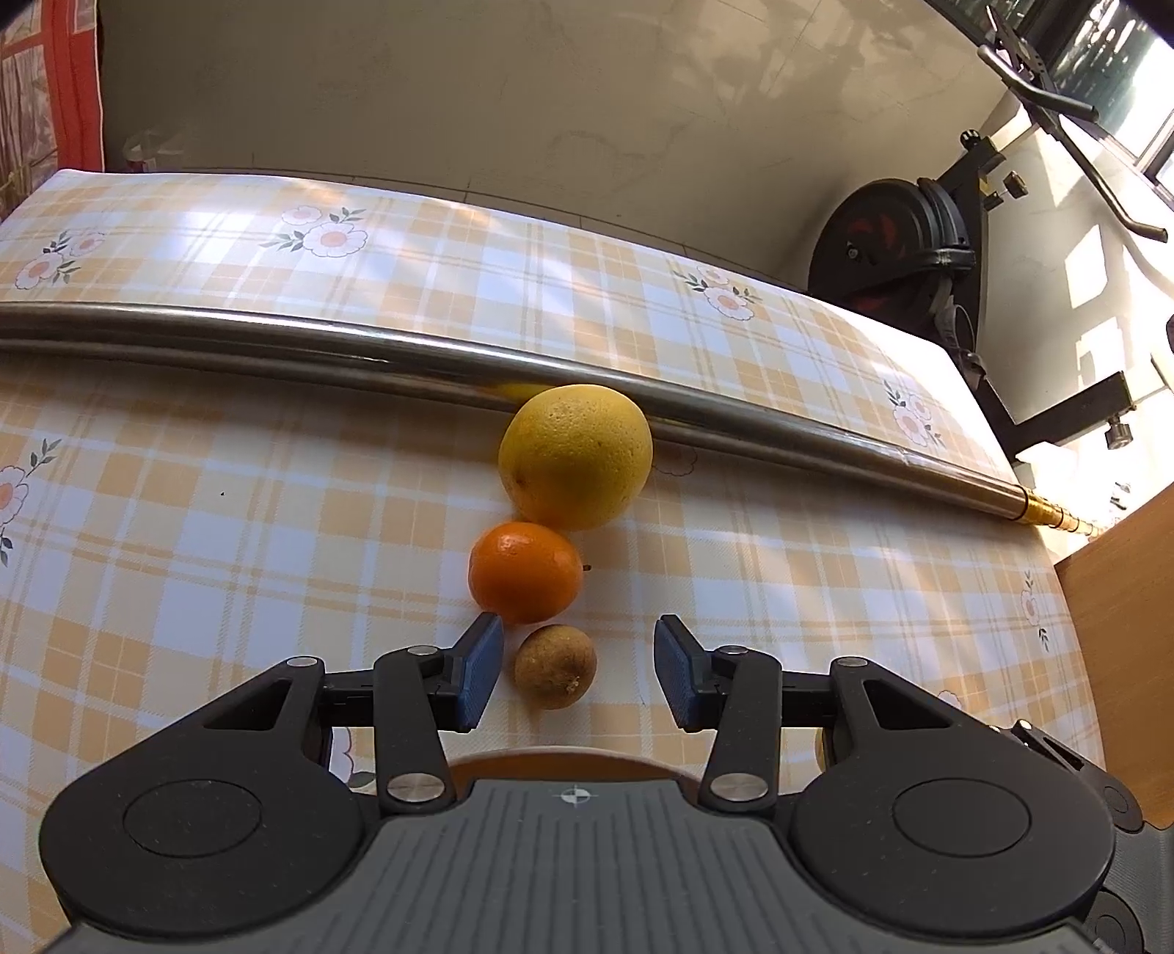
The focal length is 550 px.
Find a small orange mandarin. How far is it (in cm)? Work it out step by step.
Position in the image: (523, 568)
Edges: (469, 572), (582, 572)
Apparent size = 582 - 469 = 113 px
Physical size ≈ 3.9 cm
Depth = focal length * physical size / apparent size = 550 * 3.9 / 113 = 19.0 cm
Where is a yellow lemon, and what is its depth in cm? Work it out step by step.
Position in the image: (577, 448)
Edges: (498, 457), (651, 457)
Apparent size = 651 - 498 = 153 px
Physical size ≈ 5.7 cm
Depth = focal length * physical size / apparent size = 550 * 5.7 / 153 = 20.5 cm
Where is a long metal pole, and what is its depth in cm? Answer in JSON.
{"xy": [271, 346], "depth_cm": 20.1}
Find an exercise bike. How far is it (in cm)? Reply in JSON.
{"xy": [899, 253], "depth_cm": 96.6}
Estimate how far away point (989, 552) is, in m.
0.326
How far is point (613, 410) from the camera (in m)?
0.197
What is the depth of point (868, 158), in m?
1.107
